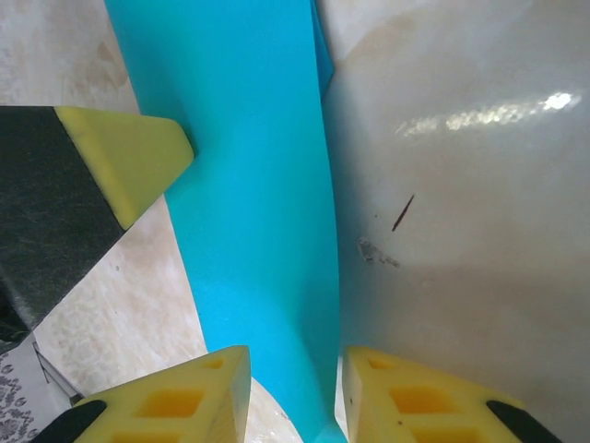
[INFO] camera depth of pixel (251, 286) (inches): 5.0
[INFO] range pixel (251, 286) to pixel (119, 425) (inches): 2.8
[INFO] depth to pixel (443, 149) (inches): 2.8
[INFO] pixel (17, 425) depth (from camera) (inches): 21.2
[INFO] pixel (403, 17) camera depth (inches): 2.8
